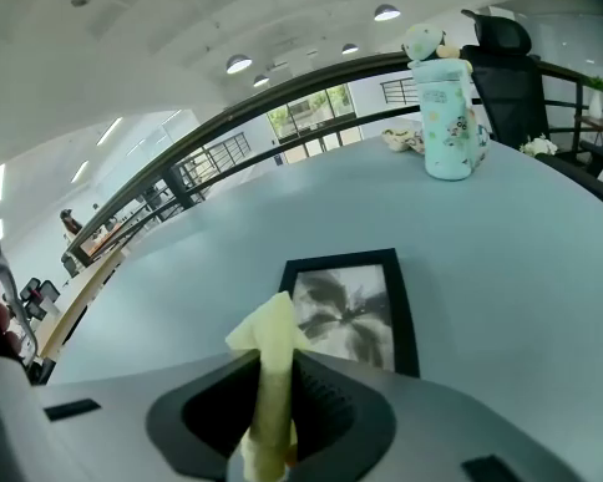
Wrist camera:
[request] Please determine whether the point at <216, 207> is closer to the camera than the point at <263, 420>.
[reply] no
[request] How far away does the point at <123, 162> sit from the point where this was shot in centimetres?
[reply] 350.3 centimetres
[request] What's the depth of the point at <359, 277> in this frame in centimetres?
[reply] 16.7 centimetres
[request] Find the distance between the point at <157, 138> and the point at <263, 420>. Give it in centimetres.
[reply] 580.1 centimetres
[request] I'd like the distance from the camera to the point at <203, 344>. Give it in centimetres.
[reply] 16.0 centimetres
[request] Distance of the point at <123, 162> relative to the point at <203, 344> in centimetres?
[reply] 611.2 centimetres
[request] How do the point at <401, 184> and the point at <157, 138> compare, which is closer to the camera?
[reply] the point at <401, 184>
